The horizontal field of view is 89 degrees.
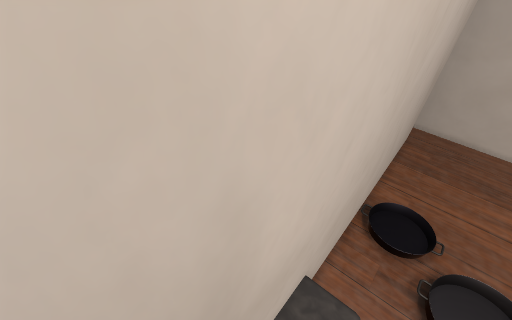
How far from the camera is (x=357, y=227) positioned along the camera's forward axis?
4.198 feet

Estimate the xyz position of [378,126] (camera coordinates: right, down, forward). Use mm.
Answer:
(314, -86, 669)

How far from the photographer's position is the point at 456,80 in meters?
1.818

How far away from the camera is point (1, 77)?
0.078 meters

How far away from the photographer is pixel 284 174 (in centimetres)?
29.6

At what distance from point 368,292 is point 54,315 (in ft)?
3.741

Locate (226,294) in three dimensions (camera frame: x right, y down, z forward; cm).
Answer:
(-3.6, 16.6, 32.2)

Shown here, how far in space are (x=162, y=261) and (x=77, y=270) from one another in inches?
2.40

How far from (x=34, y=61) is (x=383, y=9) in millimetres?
352

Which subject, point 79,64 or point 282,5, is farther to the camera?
point 282,5

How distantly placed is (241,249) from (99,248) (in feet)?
0.593

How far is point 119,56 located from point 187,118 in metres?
0.048

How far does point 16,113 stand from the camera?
8.4 cm

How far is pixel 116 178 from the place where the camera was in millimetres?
124

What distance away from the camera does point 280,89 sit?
8.14 inches

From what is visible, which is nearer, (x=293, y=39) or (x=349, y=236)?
(x=293, y=39)

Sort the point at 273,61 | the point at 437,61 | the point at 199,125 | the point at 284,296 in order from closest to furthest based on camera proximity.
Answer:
the point at 199,125 → the point at 273,61 → the point at 284,296 → the point at 437,61

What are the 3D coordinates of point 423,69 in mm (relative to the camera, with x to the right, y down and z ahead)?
(565, -305, 882)

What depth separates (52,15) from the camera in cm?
8.0

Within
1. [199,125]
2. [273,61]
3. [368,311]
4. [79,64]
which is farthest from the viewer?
[368,311]

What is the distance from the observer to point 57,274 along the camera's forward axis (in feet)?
0.401

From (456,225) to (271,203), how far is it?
1469 mm
